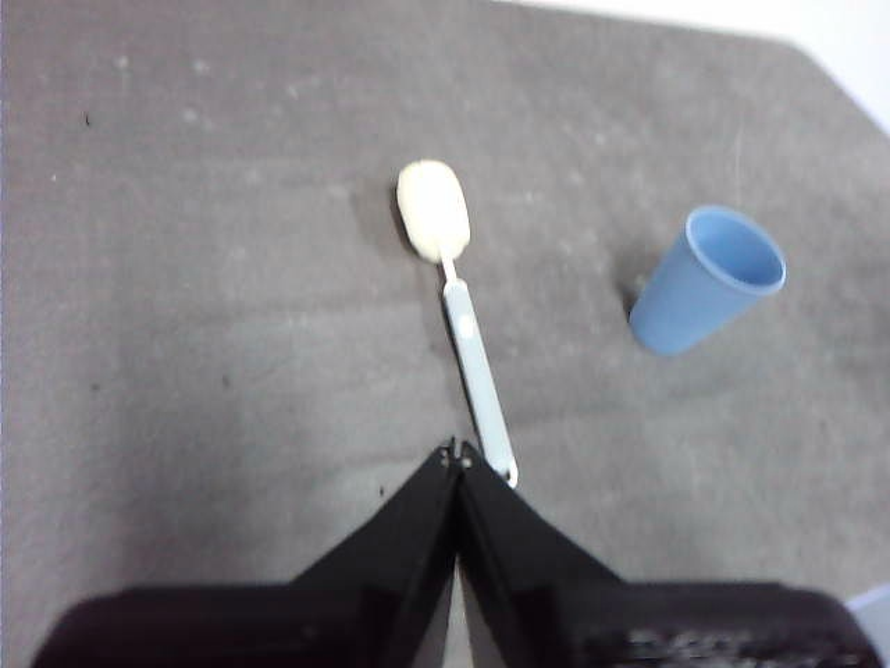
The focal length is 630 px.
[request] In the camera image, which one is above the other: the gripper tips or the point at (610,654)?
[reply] the gripper tips
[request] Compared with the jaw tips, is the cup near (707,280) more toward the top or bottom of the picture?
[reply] top
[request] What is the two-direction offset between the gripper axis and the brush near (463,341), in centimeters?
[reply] right by 0.6 cm, down by 9.8 cm
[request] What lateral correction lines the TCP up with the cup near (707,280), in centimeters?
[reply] right by 18.1 cm
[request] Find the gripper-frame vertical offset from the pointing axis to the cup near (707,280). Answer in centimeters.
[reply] down by 5.1 cm
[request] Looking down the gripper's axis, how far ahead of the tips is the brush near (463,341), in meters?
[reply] 0.326 m
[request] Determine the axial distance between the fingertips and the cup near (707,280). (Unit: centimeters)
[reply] 32.6 cm
